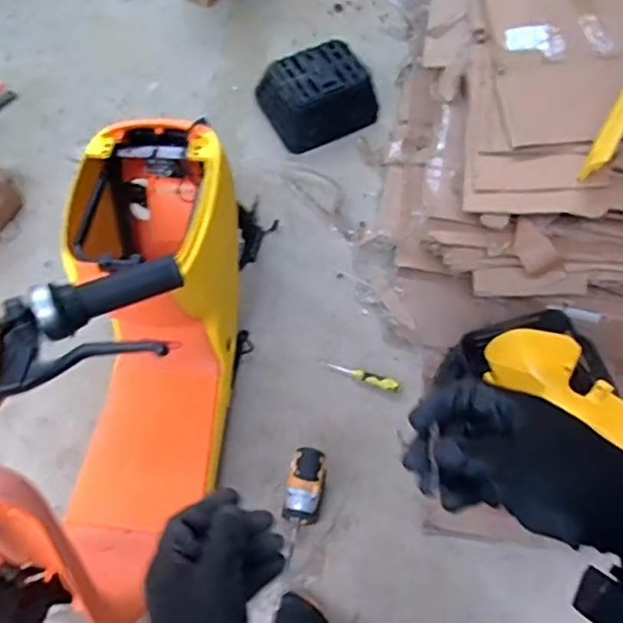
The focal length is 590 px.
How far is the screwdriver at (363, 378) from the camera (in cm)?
142.5
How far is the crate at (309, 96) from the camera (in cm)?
172.6
